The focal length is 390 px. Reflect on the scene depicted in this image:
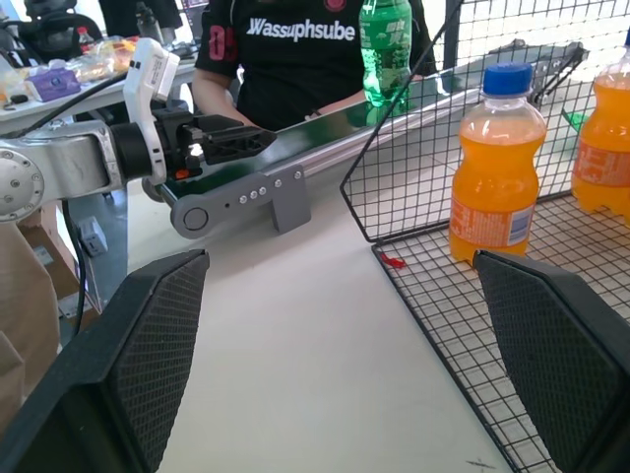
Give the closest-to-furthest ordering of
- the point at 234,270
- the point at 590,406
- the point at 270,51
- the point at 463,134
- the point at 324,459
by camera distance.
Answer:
the point at 590,406 → the point at 324,459 → the point at 463,134 → the point at 234,270 → the point at 270,51

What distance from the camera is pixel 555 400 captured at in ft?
0.230

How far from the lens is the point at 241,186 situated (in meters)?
0.363

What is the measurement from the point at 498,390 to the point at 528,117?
0.176 metres

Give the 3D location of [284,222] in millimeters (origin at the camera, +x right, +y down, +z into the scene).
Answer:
(-29, -15, 410)

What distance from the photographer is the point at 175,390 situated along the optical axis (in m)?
0.077

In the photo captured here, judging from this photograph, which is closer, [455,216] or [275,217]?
[455,216]

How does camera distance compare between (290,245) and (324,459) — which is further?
(290,245)

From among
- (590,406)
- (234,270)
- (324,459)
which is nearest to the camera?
(590,406)

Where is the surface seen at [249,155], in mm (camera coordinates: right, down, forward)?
(-64, -83, 397)

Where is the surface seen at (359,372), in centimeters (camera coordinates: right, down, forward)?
(3.2, 9.3, 26.5)

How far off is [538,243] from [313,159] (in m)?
0.226

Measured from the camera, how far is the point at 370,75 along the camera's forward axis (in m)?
0.519

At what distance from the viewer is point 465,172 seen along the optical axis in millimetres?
287

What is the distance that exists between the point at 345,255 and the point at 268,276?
2.95 inches

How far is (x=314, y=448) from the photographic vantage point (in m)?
0.228

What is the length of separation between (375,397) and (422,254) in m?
0.149

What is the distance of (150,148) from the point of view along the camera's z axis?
1.094 ft

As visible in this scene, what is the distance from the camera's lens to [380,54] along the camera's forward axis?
49.9cm

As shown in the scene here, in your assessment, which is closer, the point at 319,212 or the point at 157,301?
the point at 157,301

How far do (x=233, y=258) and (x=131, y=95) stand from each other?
0.174 meters

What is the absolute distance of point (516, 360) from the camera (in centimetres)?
8.3

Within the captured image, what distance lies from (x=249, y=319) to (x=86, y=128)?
20.7 centimetres
